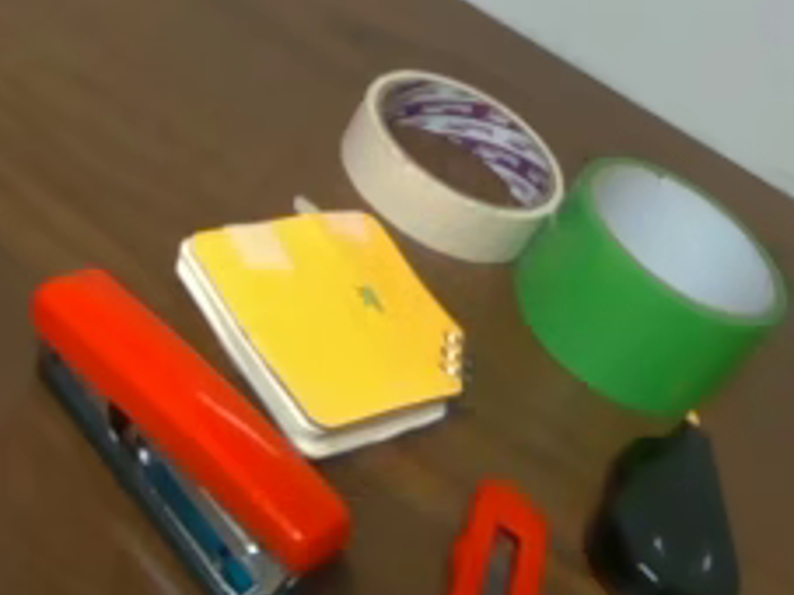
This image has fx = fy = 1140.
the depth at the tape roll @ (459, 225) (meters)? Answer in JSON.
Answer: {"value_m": 0.427}
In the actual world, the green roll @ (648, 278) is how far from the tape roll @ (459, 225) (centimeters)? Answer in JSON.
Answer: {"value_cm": 7.5}
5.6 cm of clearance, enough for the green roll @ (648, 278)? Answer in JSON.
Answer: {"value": false}
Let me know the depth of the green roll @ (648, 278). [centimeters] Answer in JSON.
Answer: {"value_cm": 38.3}
